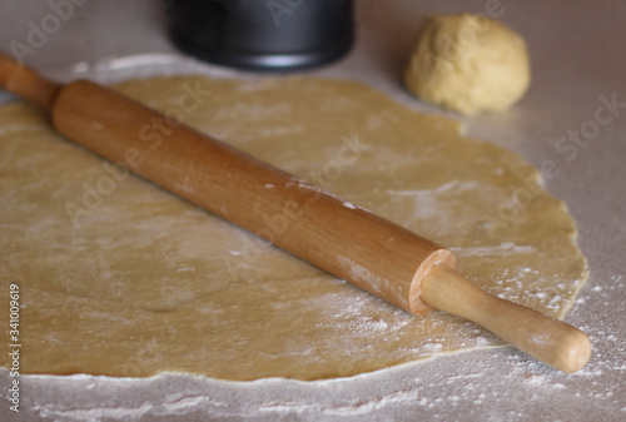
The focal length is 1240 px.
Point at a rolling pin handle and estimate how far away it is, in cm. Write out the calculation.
Position in the image: (508, 319)
Opposite edges: (425, 279), (587, 360)
Span in the image = √((587 − 425)² + (360 − 279)²) = 181 px
Physical span ≈ 9.1 cm
Distance from the camera = focal length × physical span ÷ span in the image = 1240 × 9.1 ÷ 181 = 62.3 cm
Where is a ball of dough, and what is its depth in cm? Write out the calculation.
Position in the image: (468, 64)
Opposite edges: (411, 58), (530, 70)
Span in the image = √((530 − 411)² + (70 − 58)²) = 120 px
Physical span ≈ 8.3 cm
Distance from the camera = focal length × physical span ÷ span in the image = 1240 × 8.3 ÷ 120 = 85.8 cm
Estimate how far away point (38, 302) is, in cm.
66.5
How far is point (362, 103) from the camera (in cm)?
87.2
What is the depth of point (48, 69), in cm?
92.0
